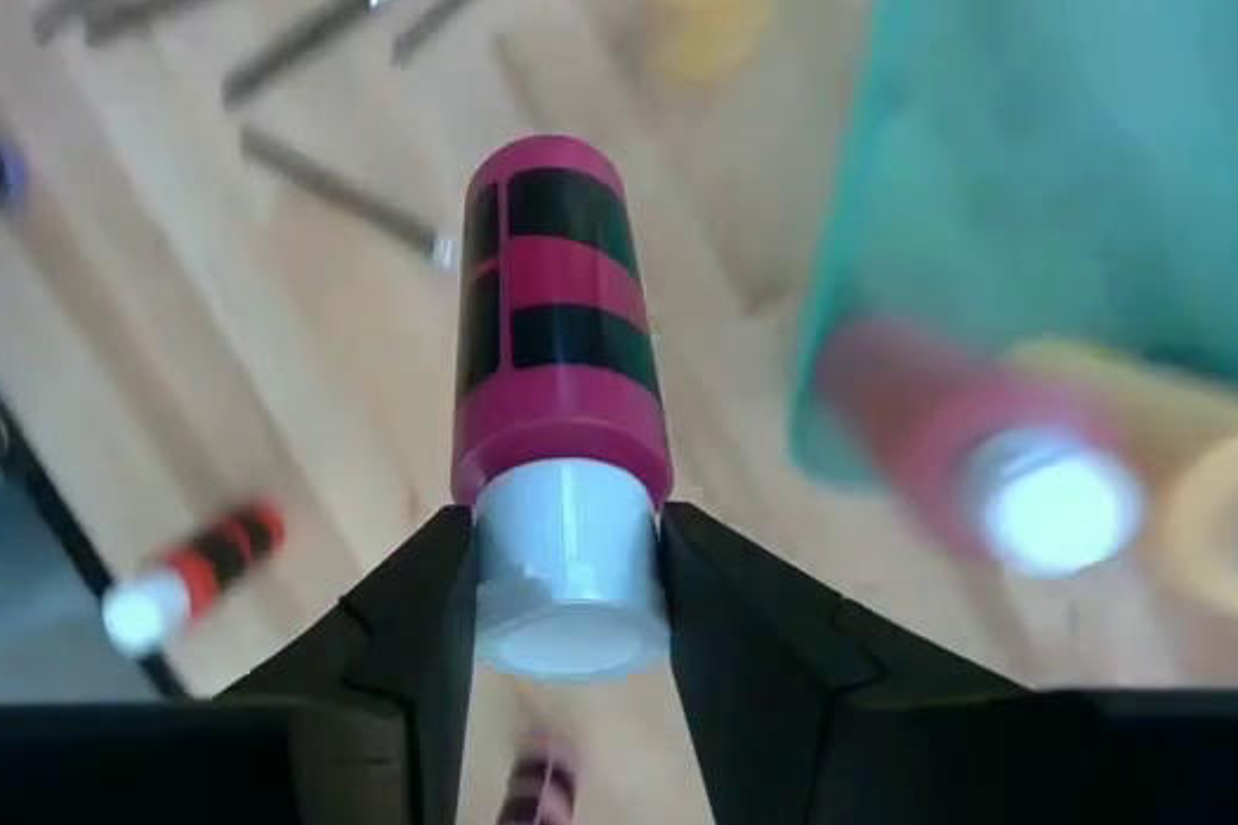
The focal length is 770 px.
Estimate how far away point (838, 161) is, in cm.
30.3
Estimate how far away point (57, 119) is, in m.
0.368
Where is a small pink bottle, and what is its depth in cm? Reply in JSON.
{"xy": [989, 444], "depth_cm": 17.8}
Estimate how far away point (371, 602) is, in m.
0.075
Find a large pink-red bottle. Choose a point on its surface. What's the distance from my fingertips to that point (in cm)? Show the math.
Where the fingertips would meet: pixel (584, 548), depth ~ 10.9 cm
Large pink-red bottle: pixel (557, 451), depth ~ 10.9 cm
Forward = object depth - fingertip depth = 10.9 - 10.9 = 0.0 cm
Right of the fingertips ~ -0.4 cm
Down from the fingertips ~ -1.4 cm
Total distance = sqrt(forward**2 + right**2 + down**2) = sqrt(0.0**2 + (-0.4)**2 + (-1.4)**2) = 1.5 cm
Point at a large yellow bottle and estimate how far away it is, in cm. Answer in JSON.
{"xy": [1192, 423], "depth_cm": 18.9}
